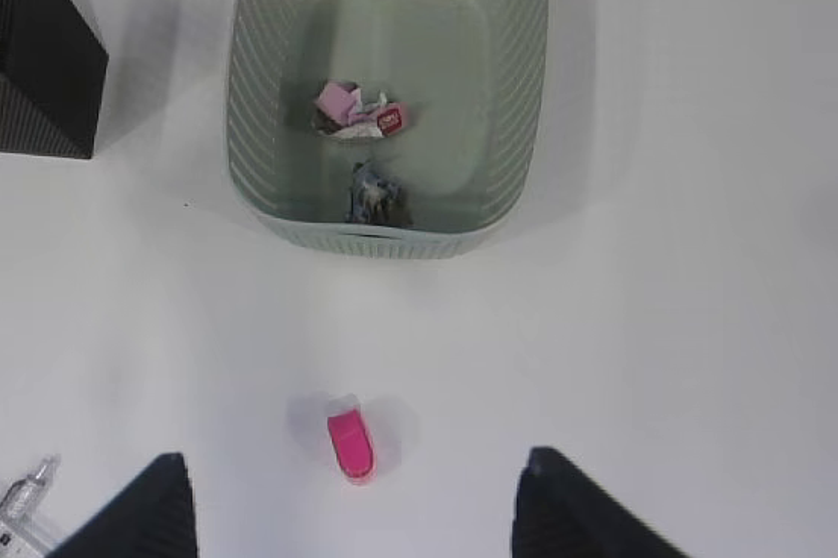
In this picture, the pen holder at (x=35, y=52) is left of the gripper or right? left
With 50 centimetres more along my pointing direction, would I still be short of the pen holder? Yes or no? No
Q: Based on the wrist camera image, which vertical direction must the end effector shift to point directly at the pen holder? up
By how much should the gripper move forward to bring its tips level with the pink sharpener at (x=347, y=428)? Give it in centimeters. Digits only. 23.5
